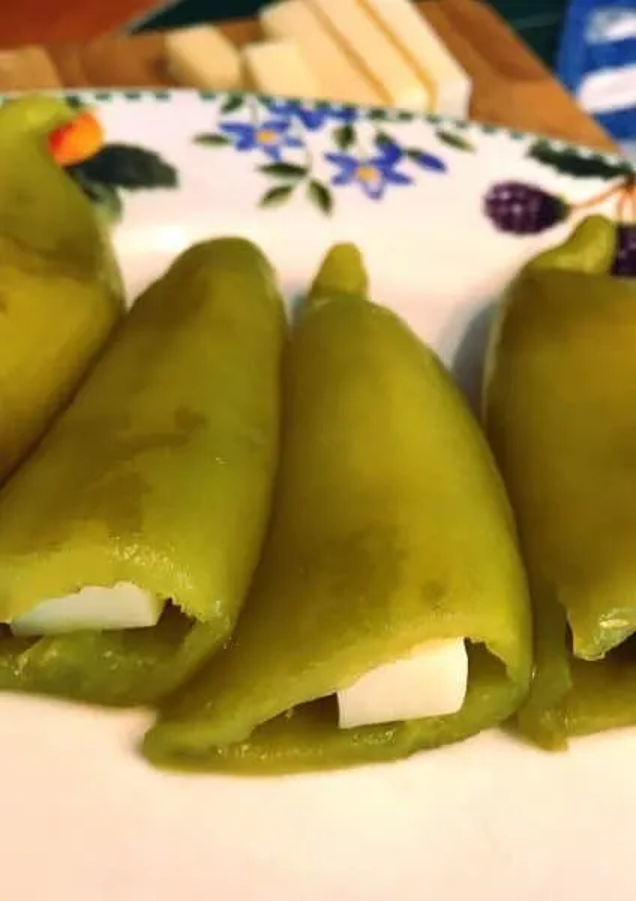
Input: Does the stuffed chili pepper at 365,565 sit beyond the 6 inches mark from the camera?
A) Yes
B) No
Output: A
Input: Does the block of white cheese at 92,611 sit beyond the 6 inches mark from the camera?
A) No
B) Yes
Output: B
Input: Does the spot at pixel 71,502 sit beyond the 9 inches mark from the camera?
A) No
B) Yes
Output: B
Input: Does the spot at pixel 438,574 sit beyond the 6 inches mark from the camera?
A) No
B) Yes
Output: B
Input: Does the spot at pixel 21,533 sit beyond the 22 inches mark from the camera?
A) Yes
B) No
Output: B
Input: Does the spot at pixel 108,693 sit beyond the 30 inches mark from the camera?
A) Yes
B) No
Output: B
